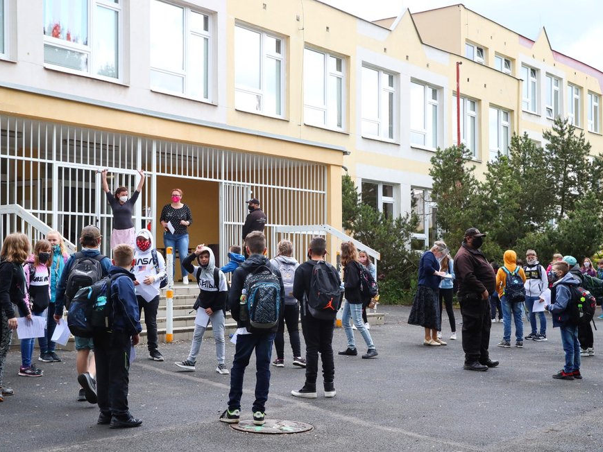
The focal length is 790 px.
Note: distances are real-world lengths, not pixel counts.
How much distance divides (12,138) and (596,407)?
36.6 ft

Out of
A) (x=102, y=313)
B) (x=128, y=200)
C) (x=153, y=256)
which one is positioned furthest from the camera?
(x=128, y=200)

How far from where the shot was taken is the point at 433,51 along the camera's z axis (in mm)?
27067

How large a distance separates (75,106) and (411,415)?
8.59 metres

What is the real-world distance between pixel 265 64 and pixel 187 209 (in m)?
7.27

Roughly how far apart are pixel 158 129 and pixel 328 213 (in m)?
5.31

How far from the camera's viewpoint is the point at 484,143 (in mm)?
29906

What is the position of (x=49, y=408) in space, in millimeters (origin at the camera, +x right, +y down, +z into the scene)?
(-2458, 1785, 7669)

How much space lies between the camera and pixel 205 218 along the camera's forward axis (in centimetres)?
2144

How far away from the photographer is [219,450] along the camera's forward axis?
20.4 feet

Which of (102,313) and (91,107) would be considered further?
(91,107)

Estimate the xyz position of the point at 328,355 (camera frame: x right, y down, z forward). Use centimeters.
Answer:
(29, 141, 853)

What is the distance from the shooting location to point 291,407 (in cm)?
799

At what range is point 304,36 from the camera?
2122 cm

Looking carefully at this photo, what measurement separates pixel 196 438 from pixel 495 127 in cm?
2664

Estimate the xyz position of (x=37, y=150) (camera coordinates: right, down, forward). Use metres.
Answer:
(-4.57, -1.30, 13.61)

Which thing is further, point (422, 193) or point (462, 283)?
point (422, 193)

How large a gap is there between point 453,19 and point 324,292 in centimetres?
2455

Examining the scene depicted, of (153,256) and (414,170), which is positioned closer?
(153,256)

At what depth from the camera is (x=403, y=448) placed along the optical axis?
6.45 meters

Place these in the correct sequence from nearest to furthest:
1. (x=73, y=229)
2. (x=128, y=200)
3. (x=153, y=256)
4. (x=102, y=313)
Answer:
(x=102, y=313) < (x=153, y=256) < (x=128, y=200) < (x=73, y=229)

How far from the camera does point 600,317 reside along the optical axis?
21.5 metres

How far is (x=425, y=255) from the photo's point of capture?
43.5ft
